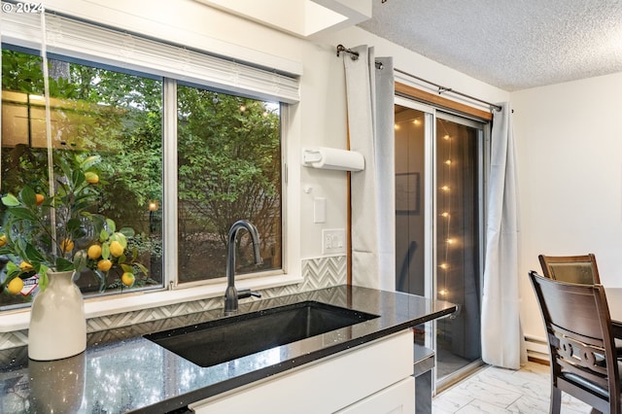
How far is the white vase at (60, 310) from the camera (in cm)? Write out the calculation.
Edge pixels: (57, 272), (56, 360)
True size ≈ 23.9 cm
Size in the image = sqrt((57 - 56)^2 + (360 - 272)^2) = 88 px
Focal length ≈ 410 px
Distance = focal length * true size / size in the image = 410 * 23.9 / 88 = 111.4 cm
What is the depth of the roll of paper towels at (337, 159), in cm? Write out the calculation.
Edge pixels: (302, 156), (364, 162)
True size ≈ 30.8 cm
Size in the image = sqrt((364 - 302)^2 + (162 - 156)^2) = 62 px
Distance = focal length * true size / size in the image = 410 * 30.8 / 62 = 203.7 cm
